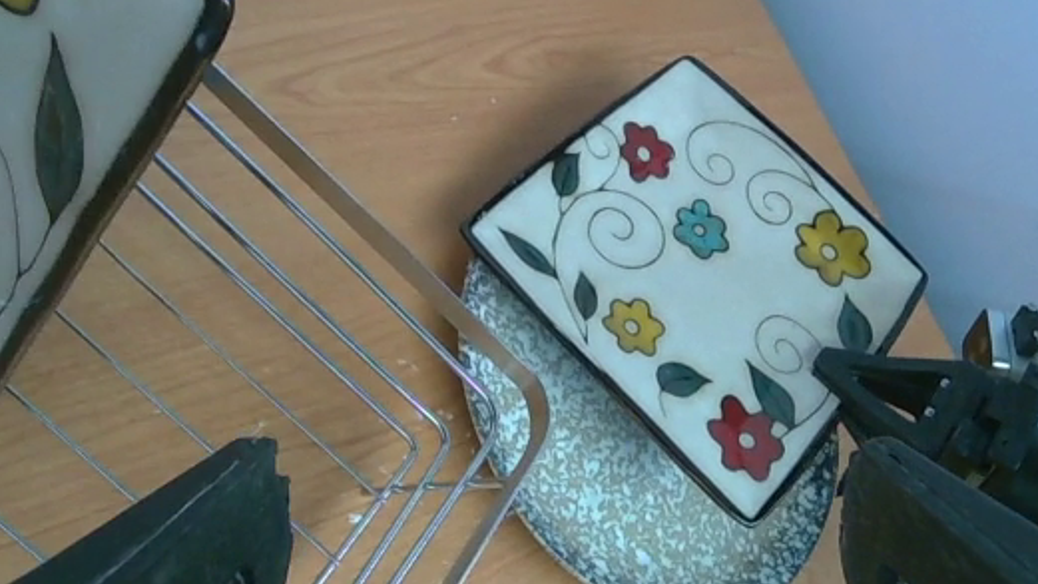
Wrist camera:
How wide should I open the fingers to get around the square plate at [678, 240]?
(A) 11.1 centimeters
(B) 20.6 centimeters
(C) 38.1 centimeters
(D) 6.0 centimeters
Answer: (B) 20.6 centimeters
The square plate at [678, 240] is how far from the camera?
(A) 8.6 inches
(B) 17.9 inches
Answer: (B) 17.9 inches
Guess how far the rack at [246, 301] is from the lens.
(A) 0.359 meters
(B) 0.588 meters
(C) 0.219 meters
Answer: (A) 0.359 meters
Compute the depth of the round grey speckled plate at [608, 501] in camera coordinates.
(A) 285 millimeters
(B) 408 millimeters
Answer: (B) 408 millimeters
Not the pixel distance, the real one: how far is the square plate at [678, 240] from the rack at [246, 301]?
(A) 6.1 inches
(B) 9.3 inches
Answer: (B) 9.3 inches
